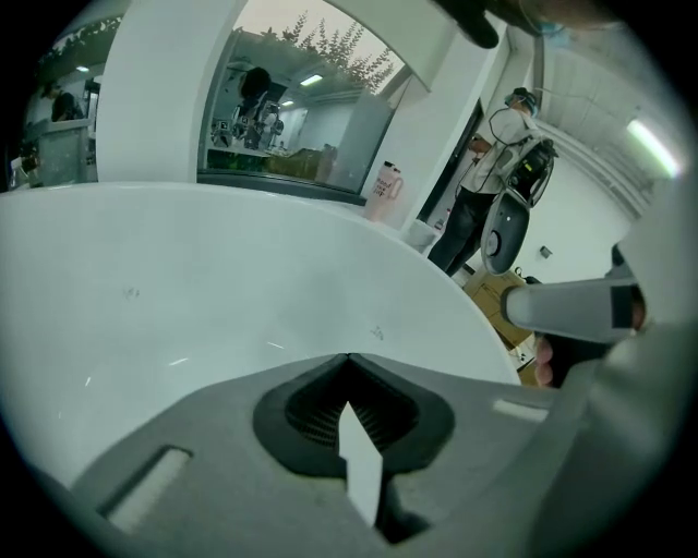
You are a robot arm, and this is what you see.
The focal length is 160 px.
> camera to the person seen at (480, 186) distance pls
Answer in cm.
70.9
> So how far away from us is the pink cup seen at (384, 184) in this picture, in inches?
25.3
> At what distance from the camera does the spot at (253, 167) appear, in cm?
59.0
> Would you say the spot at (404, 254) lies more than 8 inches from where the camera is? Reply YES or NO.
YES
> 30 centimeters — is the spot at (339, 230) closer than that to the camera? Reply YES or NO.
NO
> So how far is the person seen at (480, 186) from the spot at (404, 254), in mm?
838
